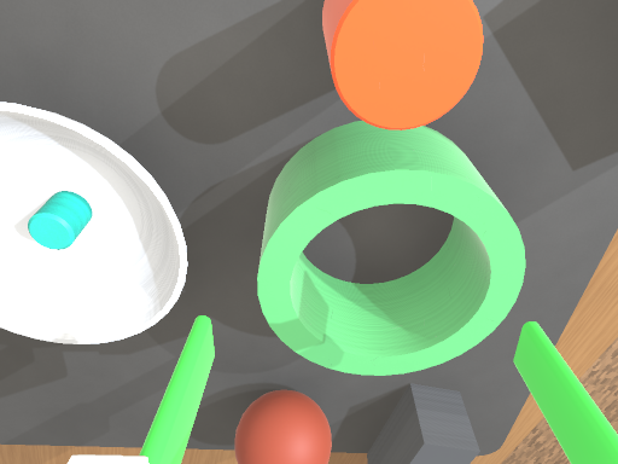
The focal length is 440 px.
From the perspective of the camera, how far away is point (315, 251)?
0.217 m

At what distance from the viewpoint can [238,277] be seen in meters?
0.226

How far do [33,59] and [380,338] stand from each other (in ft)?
0.591

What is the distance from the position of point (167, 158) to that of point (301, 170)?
0.062 metres

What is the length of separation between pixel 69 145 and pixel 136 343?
12.3 cm

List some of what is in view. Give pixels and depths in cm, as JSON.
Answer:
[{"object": "ball", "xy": [283, 430], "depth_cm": 23.5}, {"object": "block", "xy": [426, 430], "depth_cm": 24.8}, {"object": "cylinder", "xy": [402, 57], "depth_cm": 10.4}, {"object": "bowl", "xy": [112, 248], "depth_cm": 21.0}]

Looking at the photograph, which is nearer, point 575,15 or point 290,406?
point 575,15

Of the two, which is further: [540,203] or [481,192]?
[540,203]

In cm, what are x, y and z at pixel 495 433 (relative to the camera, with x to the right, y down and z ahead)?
(12.9, 14.0, 30.4)

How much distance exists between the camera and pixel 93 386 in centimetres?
27.3

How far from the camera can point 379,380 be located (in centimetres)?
27.2

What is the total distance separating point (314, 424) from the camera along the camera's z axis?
24.3 cm

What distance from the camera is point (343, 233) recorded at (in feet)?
0.693

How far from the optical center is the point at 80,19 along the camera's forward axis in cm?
15.9

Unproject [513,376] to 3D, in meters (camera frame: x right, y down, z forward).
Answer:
(0.126, 0.089, 0.271)

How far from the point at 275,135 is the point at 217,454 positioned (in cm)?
25.2

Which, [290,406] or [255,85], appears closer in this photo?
[255,85]

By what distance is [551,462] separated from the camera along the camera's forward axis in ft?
5.139
